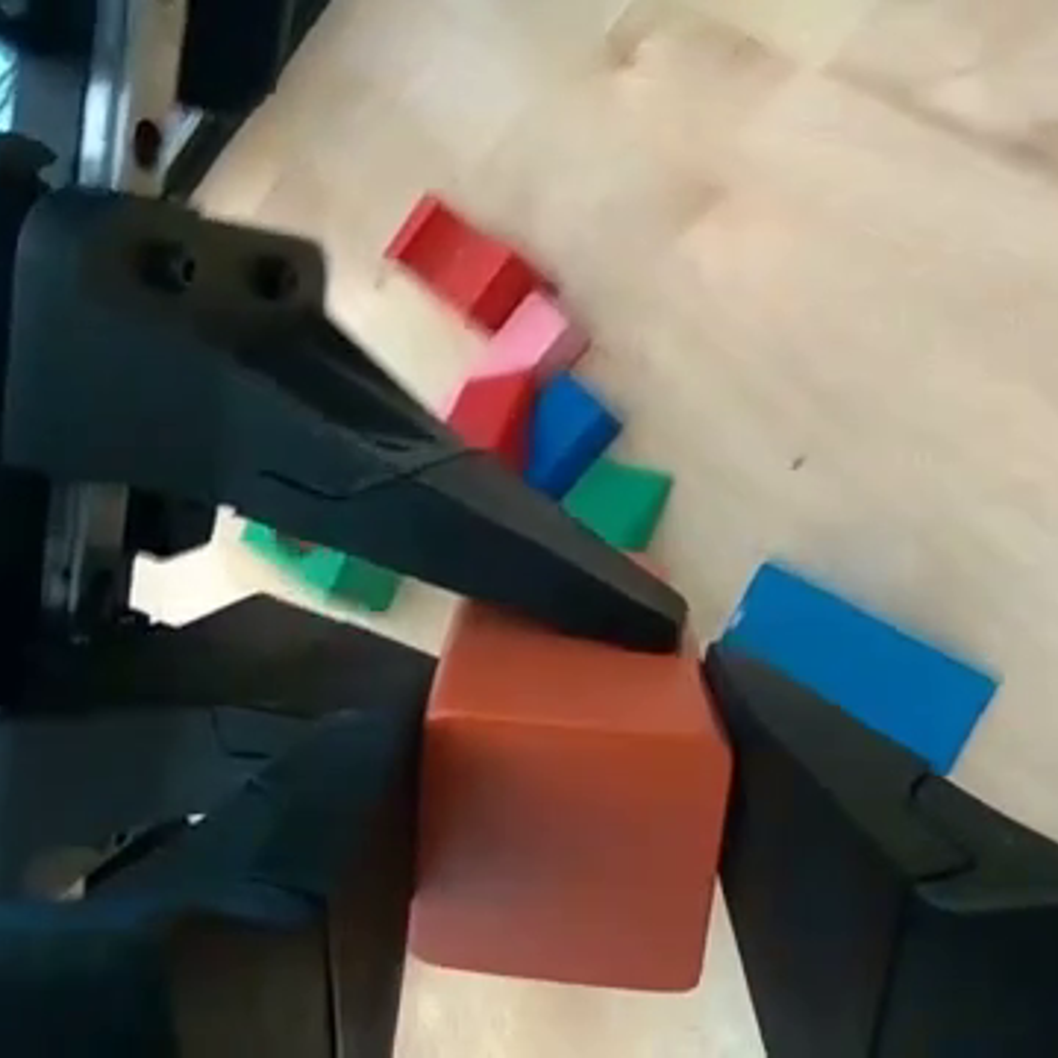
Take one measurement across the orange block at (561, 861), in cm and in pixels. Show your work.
Physical size: about 3.5 cm
Endpoints: (543, 980), (595, 646)
Apparent size = sqrt((595 - 543)^2 + (980 - 646)^2) = 338 px
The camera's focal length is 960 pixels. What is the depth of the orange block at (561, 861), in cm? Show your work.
Depth = focal length * physical size / apparent size = 960 * 3.5 / 338 = 9.9 cm
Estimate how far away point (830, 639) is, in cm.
23.1
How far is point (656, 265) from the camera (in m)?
0.318
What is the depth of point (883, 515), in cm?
24.7
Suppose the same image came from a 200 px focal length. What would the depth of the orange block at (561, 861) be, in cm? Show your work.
Depth = focal length * physical size / apparent size = 200 * 3.5 / 338 = 2.1 cm
